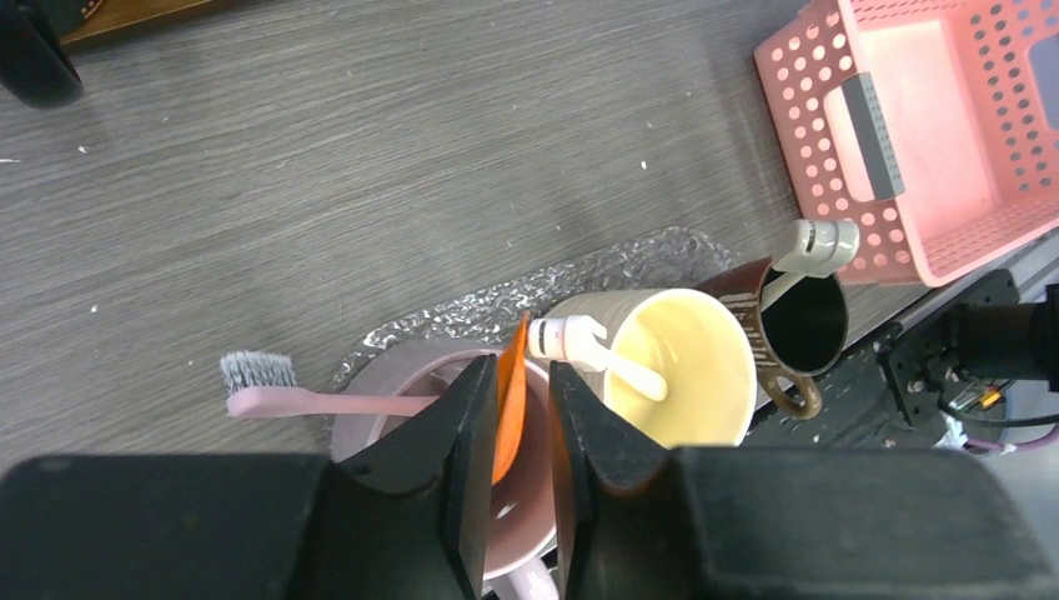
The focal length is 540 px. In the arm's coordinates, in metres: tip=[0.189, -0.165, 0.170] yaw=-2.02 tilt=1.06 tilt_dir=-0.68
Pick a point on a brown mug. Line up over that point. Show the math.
Brown mug: at (796, 334)
Spot straight below the gripper: (410, 373)
Error right in the image ≈ 0.211 m
Error up in the image ≈ 0.024 m
Image right, in the arm's axes = (cos(yaw), sin(yaw)) = (cos(-2.02), sin(-2.02)) = (-0.434, -0.901)
Image up, in the arm's axes = (-sin(yaw), cos(yaw)) = (0.901, -0.434)
Move = error right · image right + error up · image up = 0.211 · (-0.434, -0.901) + 0.024 · (0.901, -0.434) = (-0.070, -0.201) m
Goal = tip + move = (0.189, -0.165) + (-0.070, -0.201) = (0.119, -0.366) m
Length of the move = √((-0.070)² + (-0.201)²) = 0.213 m
Lined up before moving (within 0.02 m)? 0.213 ≥ 0.02, so no
